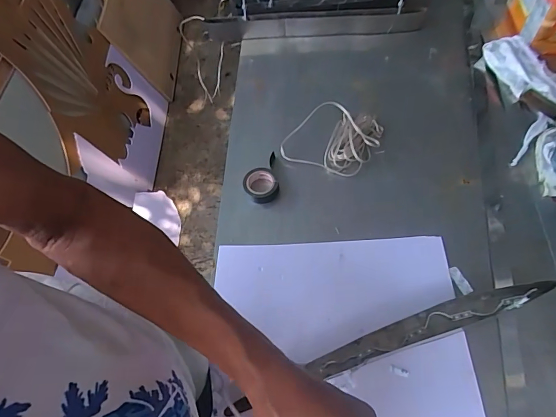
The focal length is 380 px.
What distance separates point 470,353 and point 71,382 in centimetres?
43.0

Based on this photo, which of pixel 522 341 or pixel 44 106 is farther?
pixel 44 106

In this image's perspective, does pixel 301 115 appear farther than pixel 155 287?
Yes

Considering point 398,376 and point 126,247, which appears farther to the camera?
point 398,376

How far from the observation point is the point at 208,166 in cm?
158.8

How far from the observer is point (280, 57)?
0.815m

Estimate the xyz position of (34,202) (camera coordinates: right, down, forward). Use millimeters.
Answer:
(-177, -5, 277)

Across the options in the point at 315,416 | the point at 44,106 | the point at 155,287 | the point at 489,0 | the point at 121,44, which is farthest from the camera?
the point at 121,44

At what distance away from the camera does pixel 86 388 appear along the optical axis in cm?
25.6

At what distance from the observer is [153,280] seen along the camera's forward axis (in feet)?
1.008

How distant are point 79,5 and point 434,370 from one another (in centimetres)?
160.3

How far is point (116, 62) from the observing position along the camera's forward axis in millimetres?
1513

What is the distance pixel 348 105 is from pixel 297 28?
237mm

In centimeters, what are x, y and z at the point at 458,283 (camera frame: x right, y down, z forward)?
(24.2, 10.1, 51.3)

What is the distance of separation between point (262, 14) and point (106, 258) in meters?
0.612

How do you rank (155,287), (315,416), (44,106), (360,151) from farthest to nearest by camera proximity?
1. (44,106)
2. (360,151)
3. (155,287)
4. (315,416)

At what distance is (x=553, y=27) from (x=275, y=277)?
63.7cm

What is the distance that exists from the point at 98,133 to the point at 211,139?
1.492 ft

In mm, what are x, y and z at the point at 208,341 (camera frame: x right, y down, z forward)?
(-53, 102, 294)

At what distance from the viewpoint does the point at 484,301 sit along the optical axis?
494mm

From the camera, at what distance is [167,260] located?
1.053 feet

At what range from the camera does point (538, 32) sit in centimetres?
66.6

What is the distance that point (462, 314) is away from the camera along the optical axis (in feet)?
1.584
